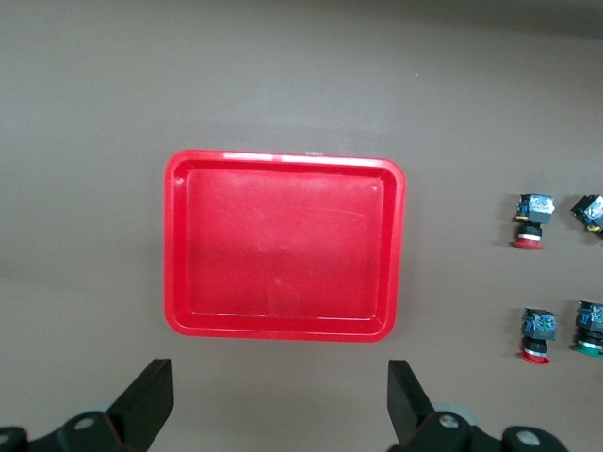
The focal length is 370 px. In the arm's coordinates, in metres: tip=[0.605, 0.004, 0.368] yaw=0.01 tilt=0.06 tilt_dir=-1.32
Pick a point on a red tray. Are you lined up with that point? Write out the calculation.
Red tray: pixel (179, 245)
Where the gripper would land: (294, 236)
Offset right in the picture ≈ -0.163 m
Offset up in the picture ≈ -0.006 m
Picture right, in the arm's axes = (cos(yaw), sin(yaw)) = (cos(0.01), sin(0.01)) = (1.000, 0.010)
Picture up, in the arm's axes = (-sin(yaw), cos(yaw)) = (-0.010, 1.000)
Move = offset right · picture right + offset up · picture up = -0.163 · (1.000, 0.010) + (-0.006) · (-0.010, 1.000) = (-0.163, -0.008) m
New position = tip + move = (0.605, 0.004) + (-0.163, -0.008) = (0.442, -0.004) m
Length of the move = √((-0.163)² + (-0.008)²) = 0.163 m
Lined up (within 0.02 m)? 0.163 ≥ 0.02, so no
